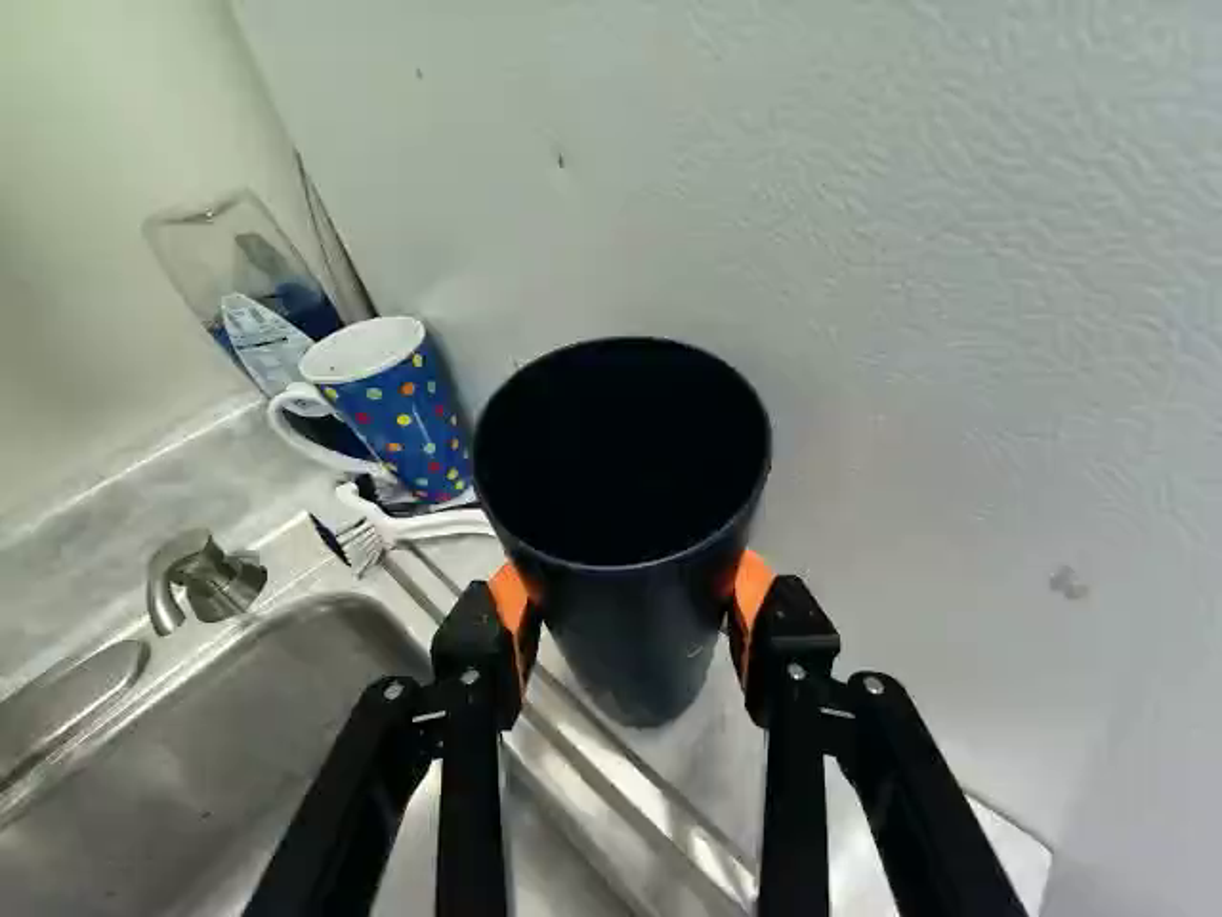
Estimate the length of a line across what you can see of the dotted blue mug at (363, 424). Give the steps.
Real span ≈ 13.1 cm
Edge pixels: (292, 448), (455, 394)
Apparent span = √((455 - 292)² + (448 - 394)²) = 172 px
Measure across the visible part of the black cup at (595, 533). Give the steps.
Real span ≈ 10.7 cm
Edge pixels: (561, 647), (656, 339)
Apparent span = √((656 - 561)² + (647 - 339)²) = 322 px
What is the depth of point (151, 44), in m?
0.280
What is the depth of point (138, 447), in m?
0.363
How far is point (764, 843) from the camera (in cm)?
8.6
